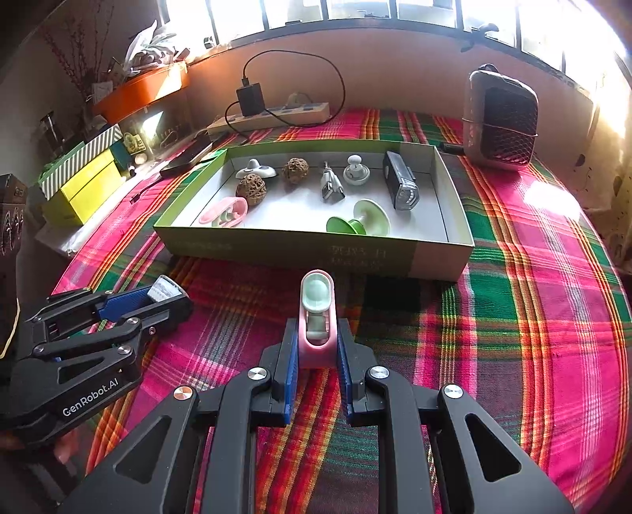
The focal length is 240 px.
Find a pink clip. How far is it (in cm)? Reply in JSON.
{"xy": [316, 307], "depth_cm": 11.4}
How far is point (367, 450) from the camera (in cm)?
9.2
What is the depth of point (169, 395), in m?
0.062
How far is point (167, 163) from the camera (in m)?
0.385
